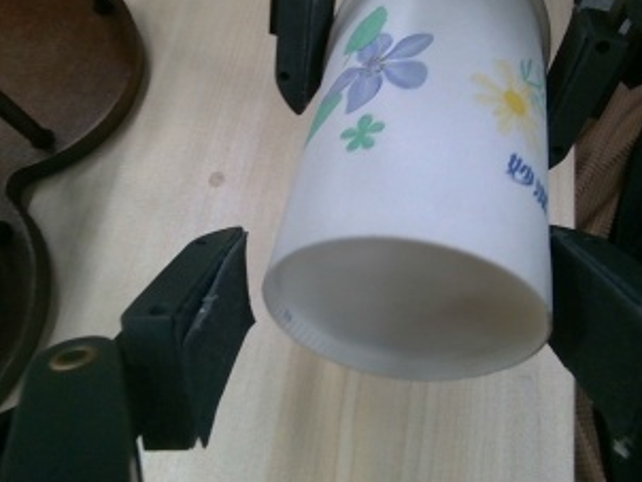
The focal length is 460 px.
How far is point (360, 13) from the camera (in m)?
0.11
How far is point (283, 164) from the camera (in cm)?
19.0
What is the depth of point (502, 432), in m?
0.17
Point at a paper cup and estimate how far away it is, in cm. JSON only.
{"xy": [409, 285], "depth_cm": 7.9}
